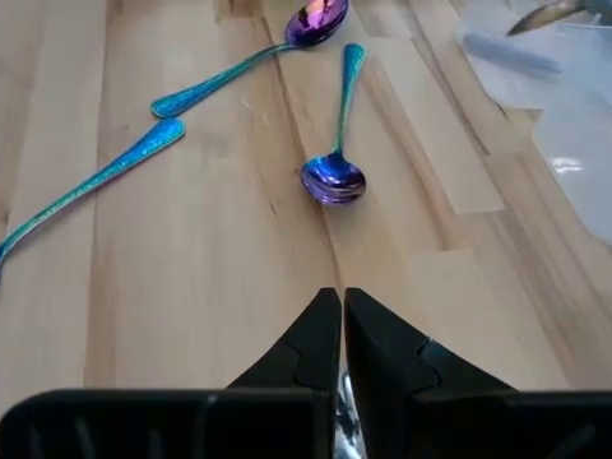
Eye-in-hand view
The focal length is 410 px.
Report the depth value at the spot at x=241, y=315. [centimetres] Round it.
Around 22 cm.
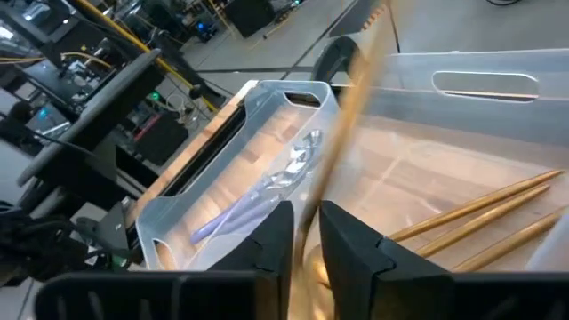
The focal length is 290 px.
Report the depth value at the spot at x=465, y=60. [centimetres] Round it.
Around 16 cm.
